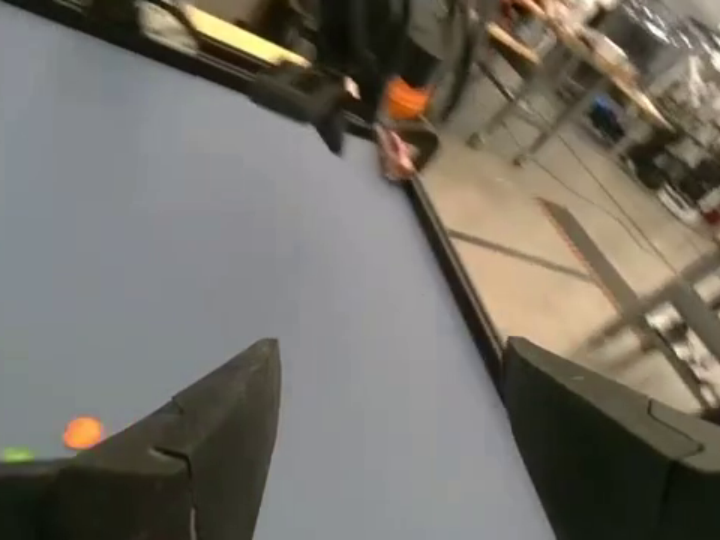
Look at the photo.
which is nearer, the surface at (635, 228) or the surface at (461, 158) The surface at (461, 158).
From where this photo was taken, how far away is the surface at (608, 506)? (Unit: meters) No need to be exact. 0.07 meters.
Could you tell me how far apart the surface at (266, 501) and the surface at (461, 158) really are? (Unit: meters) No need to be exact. 3.30 meters.
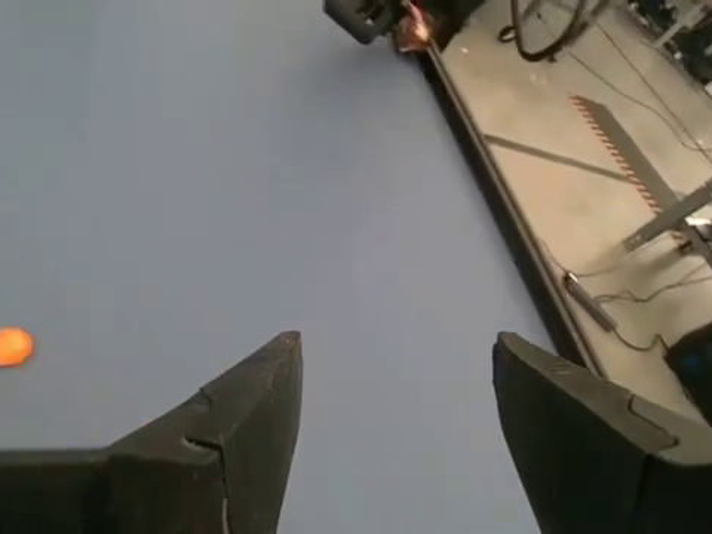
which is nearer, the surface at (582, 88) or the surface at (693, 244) The surface at (693, 244).
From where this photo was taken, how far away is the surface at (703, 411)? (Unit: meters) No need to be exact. 1.96 meters.
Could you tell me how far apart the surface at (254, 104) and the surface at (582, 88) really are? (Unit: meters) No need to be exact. 3.86 meters.
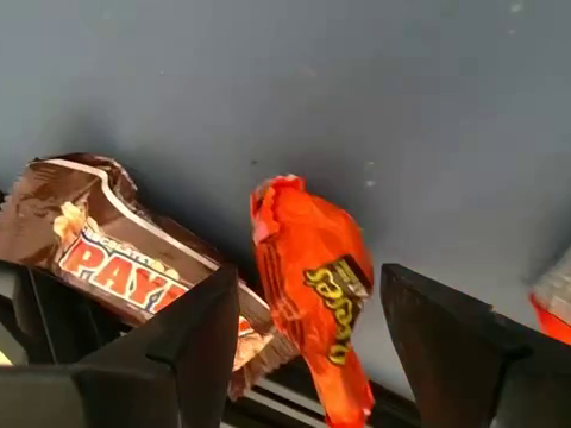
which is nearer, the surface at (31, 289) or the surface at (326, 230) The surface at (326, 230).
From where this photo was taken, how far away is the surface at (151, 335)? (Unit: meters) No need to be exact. 0.06 meters.
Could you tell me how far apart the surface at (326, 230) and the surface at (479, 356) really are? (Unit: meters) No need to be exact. 0.04 meters.
